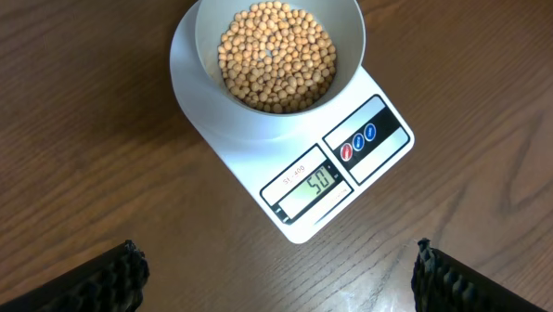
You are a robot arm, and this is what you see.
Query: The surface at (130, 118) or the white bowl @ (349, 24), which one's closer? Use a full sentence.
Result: Between the white bowl @ (349, 24) and the surface at (130, 118), the lens is nearest to the white bowl @ (349, 24).
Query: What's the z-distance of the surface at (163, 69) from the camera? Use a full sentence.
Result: Looking through the camera, the surface at (163, 69) is about 28.8 centimetres away.
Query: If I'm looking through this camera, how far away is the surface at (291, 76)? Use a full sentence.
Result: The distance from the camera to the surface at (291, 76) is 23.9 centimetres.
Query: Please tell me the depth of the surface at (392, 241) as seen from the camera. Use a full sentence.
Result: Seen from the camera, the surface at (392, 241) lies at a depth of 28.1 centimetres.
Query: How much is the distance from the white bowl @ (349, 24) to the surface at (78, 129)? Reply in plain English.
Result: Straight-line distance, the white bowl @ (349, 24) to the surface at (78, 129): 25.3 centimetres.
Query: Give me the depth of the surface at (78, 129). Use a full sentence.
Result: The surface at (78, 129) appears at a camera distance of 27.8 centimetres.
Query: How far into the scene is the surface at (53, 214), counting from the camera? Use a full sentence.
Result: The distance between the lens and the surface at (53, 214) is 26.8 centimetres.
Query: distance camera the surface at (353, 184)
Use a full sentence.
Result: The camera is separated from the surface at (353, 184) by 27.0 centimetres.
